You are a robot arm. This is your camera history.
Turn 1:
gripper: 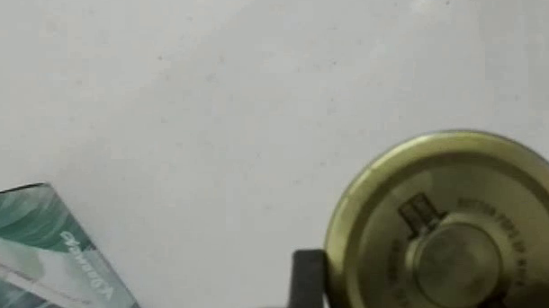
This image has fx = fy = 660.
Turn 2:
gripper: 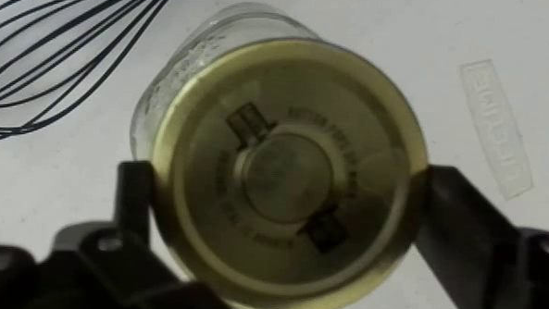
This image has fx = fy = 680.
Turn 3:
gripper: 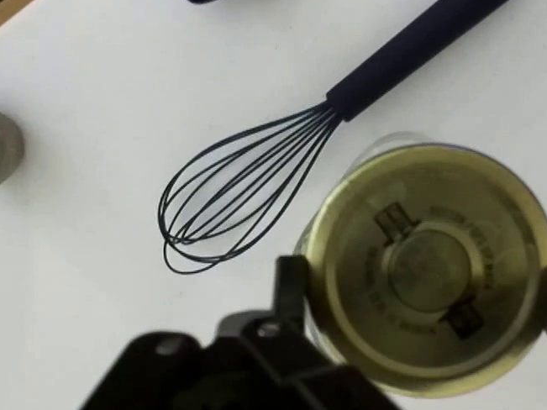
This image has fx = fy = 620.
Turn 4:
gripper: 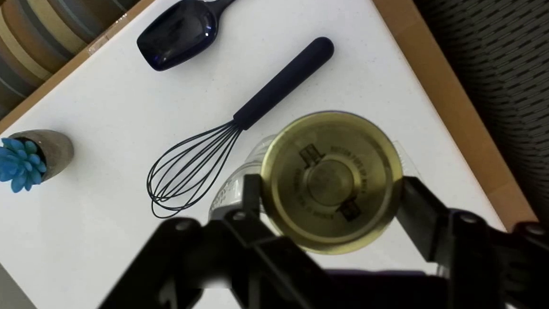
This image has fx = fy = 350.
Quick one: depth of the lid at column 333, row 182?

About 15.5 cm.

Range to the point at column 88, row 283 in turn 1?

About 37.2 cm.

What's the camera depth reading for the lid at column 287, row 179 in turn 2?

About 16.1 cm.

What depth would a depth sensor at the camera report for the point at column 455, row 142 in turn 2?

About 38.1 cm.

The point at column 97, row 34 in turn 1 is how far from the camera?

About 38.7 cm.

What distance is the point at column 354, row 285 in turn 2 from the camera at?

About 16.3 cm.

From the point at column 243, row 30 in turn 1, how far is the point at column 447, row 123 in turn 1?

About 11.9 cm.

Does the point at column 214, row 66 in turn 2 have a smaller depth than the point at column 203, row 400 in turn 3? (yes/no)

No.

